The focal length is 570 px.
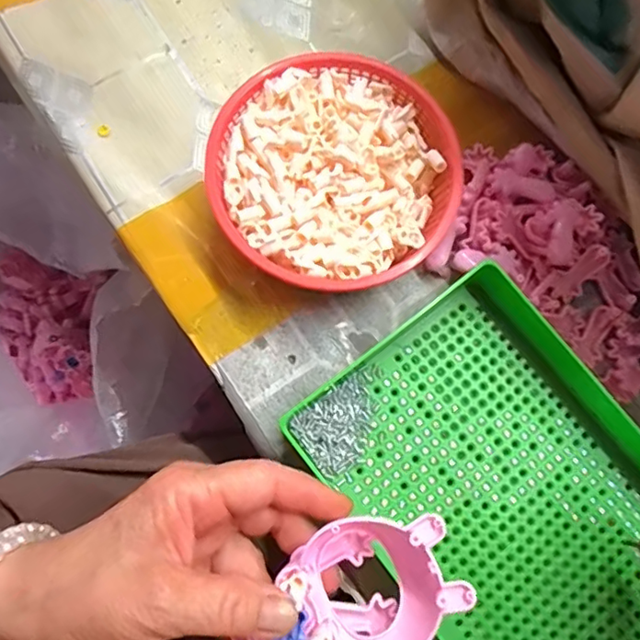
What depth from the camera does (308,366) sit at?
328mm

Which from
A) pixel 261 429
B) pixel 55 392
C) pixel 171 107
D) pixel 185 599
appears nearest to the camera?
pixel 185 599

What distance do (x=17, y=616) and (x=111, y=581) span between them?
0.137 feet

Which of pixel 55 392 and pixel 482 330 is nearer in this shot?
pixel 482 330

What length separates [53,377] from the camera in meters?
0.787

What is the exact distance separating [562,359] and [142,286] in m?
0.362

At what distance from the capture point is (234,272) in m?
0.334

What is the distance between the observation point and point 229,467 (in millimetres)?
249

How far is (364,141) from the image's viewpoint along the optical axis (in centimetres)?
31.5

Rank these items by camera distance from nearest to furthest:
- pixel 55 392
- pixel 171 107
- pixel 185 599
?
pixel 185 599 → pixel 171 107 → pixel 55 392

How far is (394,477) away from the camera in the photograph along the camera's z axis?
30.8 cm

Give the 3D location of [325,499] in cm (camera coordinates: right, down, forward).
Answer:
(0.3, 8.3, 26.2)

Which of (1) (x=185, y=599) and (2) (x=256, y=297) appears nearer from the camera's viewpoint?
(1) (x=185, y=599)

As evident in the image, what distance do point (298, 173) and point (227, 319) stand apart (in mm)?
93

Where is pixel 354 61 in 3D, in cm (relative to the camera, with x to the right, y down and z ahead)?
(2.0, -14.9, 32.6)

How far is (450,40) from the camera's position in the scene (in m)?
0.367

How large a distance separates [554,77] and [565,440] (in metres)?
0.212

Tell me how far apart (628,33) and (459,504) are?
282 millimetres

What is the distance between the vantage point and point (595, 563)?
0.994 ft

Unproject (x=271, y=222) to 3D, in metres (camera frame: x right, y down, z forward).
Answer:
(-0.025, -0.051, 0.297)

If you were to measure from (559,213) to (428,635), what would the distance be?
9.24 inches

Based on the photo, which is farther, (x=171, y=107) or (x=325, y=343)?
(x=171, y=107)

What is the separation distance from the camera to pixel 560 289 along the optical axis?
0.341 m
